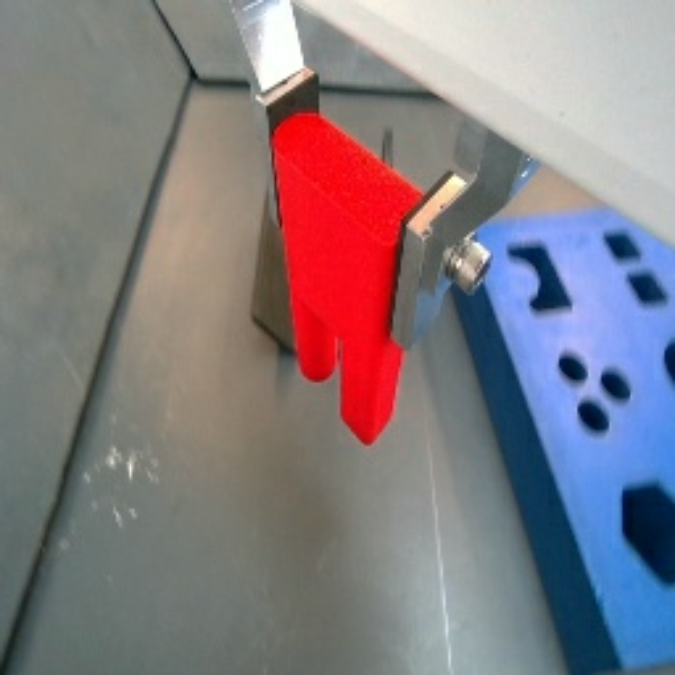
**Please tell me whether point (539, 433) or point (365, 309) is farther from the camera. Tell me briefly.**
Looks like point (539, 433).

**Please estimate how far point (420, 88) lies from the block located at (341, 233). (Unit: inches) Round it. Tell me briefly.**
About 17 inches apart.

**Is it more than 7 inches from the camera to the block located at (341, 233)? Return a boolean.**
False

**Looking at this photo, what's the depth of point (483, 154)? (Unit: inches) Round it. Answer in a sentence.**
It's roughly 4 inches from the lens.

**What's the depth to point (77, 620)? (Unit: inches) Round it. Tell me briefly.**
About 9 inches from the camera.

**Depth check: which is nearer the camera, point (420, 88) or point (552, 576)? Answer in a sentence.**
Point (552, 576) is closer to the camera.

**is point (336, 77) closer than 10 inches to the camera
Return a boolean.**
False

